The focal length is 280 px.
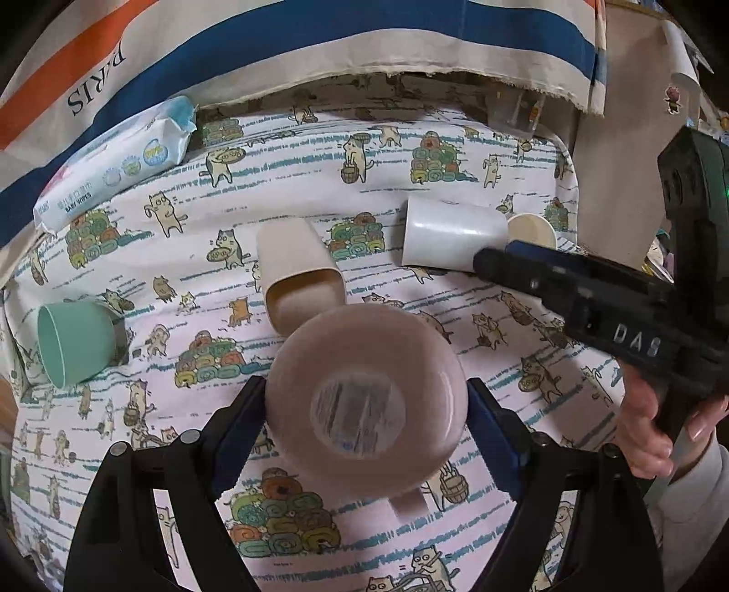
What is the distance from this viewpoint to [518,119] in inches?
11.08

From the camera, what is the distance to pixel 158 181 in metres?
0.19

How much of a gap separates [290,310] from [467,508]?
0.23 meters

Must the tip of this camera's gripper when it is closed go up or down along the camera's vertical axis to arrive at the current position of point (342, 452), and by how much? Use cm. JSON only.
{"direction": "down", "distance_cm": 1.9}

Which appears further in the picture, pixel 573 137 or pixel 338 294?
pixel 573 137

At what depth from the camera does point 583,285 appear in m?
0.08

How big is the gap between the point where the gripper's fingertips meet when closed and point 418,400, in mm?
38

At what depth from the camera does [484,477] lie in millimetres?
157

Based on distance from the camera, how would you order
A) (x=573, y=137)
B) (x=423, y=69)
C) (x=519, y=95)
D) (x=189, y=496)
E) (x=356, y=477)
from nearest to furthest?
(x=189, y=496)
(x=356, y=477)
(x=423, y=69)
(x=519, y=95)
(x=573, y=137)

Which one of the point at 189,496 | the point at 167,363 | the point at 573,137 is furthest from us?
the point at 573,137

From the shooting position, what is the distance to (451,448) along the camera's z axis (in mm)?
91

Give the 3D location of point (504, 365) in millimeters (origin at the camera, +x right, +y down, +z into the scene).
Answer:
(127, 55, 224)

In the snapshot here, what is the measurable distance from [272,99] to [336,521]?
467mm

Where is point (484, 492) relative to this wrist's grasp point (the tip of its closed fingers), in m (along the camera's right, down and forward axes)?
(0.084, 0.096, 0.018)

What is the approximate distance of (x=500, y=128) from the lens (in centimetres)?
30.9

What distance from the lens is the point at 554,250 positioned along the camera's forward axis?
0.505 ft

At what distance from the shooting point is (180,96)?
201 millimetres

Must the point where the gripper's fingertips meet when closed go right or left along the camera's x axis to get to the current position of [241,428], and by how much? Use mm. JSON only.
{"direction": "left", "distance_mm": 41}

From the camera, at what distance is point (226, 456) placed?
0.07 m

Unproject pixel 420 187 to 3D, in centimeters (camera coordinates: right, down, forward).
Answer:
(6.8, -13.7, 30.6)

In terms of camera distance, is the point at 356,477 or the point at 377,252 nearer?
the point at 356,477

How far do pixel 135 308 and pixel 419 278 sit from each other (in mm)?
348

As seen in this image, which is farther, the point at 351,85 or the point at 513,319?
the point at 351,85

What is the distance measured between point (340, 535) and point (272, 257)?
0.727 feet

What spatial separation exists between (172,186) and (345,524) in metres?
0.31

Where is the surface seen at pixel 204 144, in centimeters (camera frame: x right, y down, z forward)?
(-18.9, -19.1, 25.5)

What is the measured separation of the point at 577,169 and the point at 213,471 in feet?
1.93
